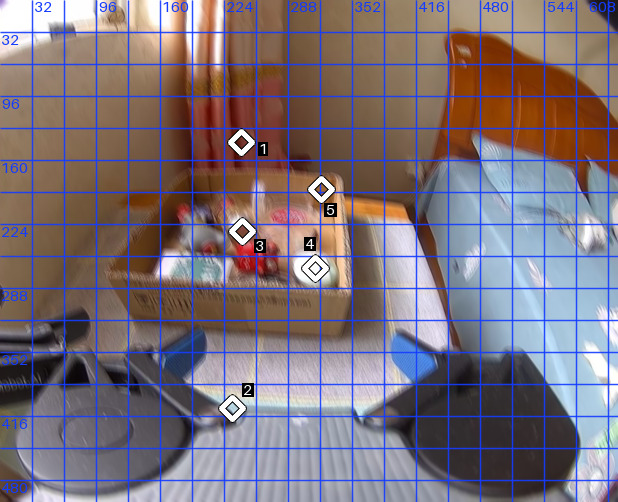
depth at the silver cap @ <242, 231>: 361 millimeters
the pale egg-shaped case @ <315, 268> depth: 322 millimeters
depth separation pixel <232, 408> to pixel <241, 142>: 516 millimeters
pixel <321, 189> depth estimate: 450 millimeters
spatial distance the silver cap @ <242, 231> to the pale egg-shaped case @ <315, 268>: 109 millimeters
